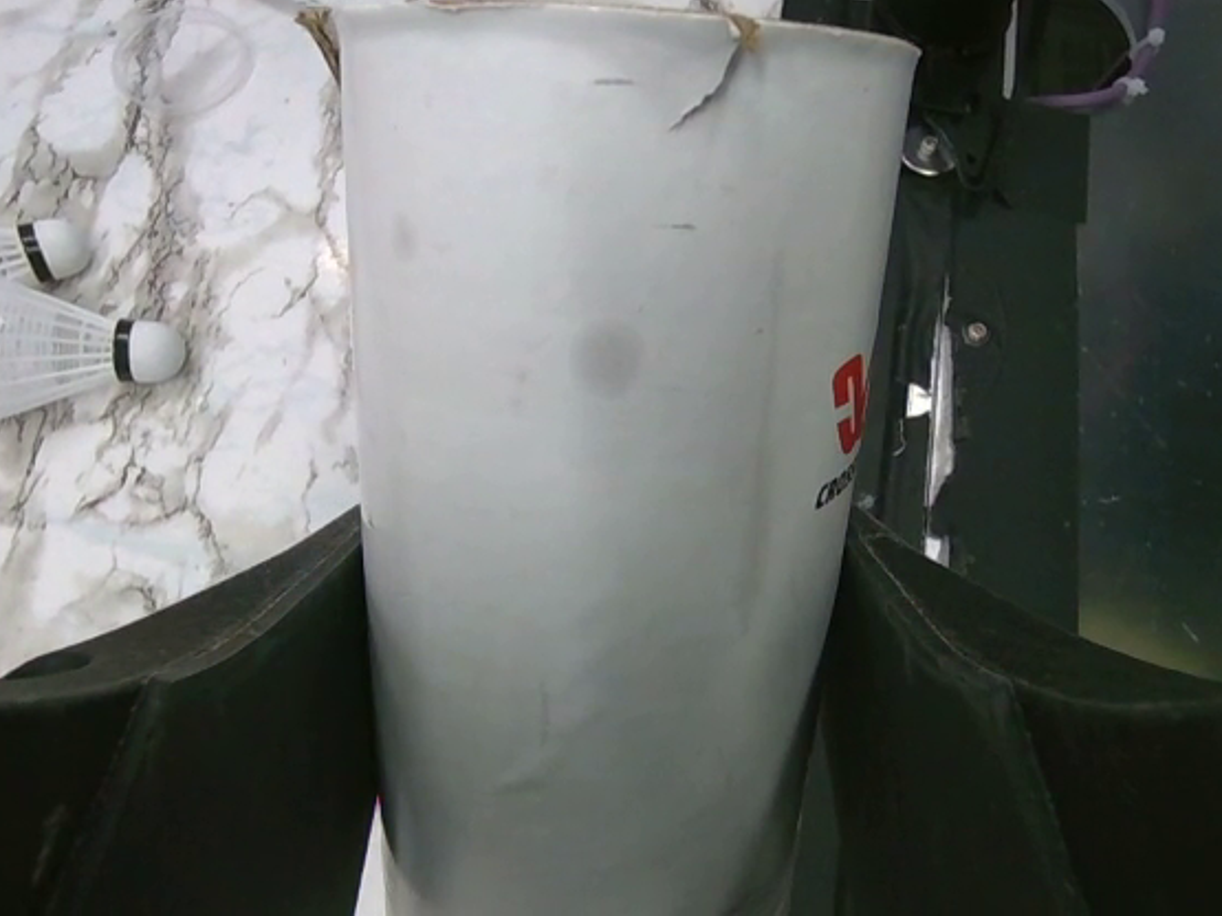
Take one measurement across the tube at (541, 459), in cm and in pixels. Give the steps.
Real span ~ 5.4 cm
Edges: (359, 459), (855, 459)
Span in the image = 855 - 359 = 496 px
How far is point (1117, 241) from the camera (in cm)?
40.7
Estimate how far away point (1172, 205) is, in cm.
41.5
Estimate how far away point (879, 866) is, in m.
0.097
